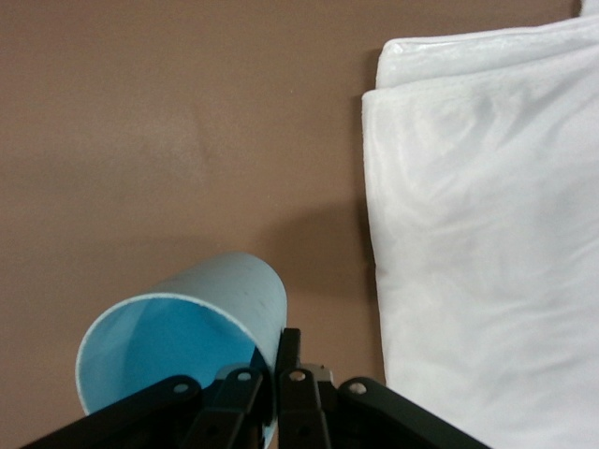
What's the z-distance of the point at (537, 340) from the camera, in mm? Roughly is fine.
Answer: I'd say 261 mm.
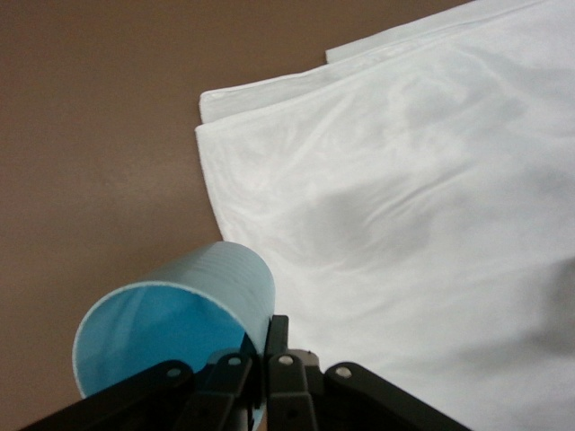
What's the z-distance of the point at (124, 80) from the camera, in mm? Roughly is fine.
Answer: I'd say 323 mm.
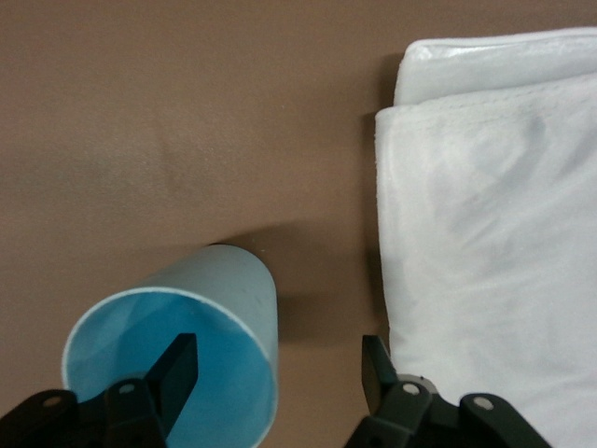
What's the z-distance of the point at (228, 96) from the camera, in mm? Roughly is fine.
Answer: I'd say 181 mm.
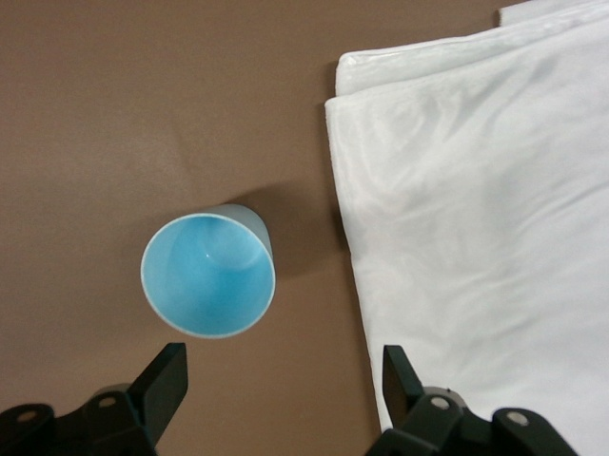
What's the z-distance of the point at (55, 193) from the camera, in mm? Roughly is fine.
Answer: I'd say 280 mm.
